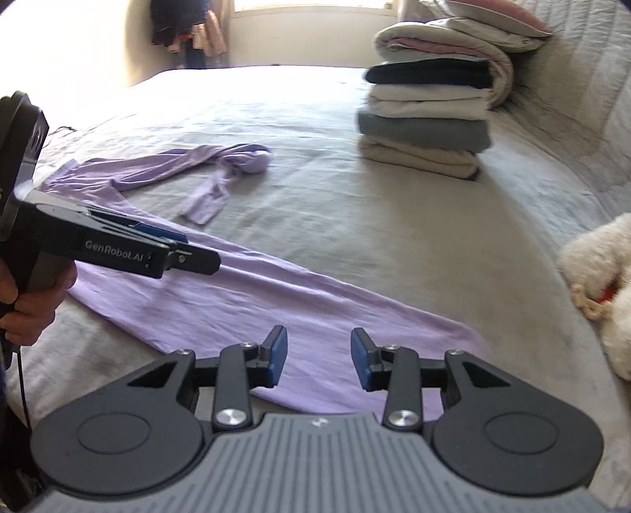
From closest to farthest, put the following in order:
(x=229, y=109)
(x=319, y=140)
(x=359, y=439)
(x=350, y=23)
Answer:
(x=359, y=439) < (x=319, y=140) < (x=229, y=109) < (x=350, y=23)

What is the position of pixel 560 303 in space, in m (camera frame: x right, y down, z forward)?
(0.245, 0.041, 0.218)

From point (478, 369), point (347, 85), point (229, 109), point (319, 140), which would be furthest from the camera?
point (347, 85)

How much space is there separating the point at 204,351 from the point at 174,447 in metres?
0.16

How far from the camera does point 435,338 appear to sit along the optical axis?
7.97 inches

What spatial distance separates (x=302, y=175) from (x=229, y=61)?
2663mm

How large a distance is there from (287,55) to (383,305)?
266.1 centimetres

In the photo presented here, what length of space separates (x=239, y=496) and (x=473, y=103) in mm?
436

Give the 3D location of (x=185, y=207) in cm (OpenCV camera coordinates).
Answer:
(-15.3, -6.4, 31.3)

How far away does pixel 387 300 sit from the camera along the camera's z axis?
0.752 ft

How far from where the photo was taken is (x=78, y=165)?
460 millimetres

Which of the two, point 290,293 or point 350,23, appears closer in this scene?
point 290,293

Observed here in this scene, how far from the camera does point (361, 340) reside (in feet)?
0.38

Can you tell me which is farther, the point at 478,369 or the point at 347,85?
the point at 347,85

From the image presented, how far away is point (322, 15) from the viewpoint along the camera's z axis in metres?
1.82

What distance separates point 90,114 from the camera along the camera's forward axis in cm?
91.1

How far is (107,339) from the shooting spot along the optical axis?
0.19 metres

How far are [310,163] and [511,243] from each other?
29.3cm

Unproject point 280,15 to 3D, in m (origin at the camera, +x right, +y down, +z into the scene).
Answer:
(-0.315, -2.130, 1.853)

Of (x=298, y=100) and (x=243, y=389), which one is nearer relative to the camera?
(x=243, y=389)

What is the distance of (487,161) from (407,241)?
1.027 ft

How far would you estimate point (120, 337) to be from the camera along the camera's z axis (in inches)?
7.70

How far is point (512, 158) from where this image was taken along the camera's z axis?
0.47m
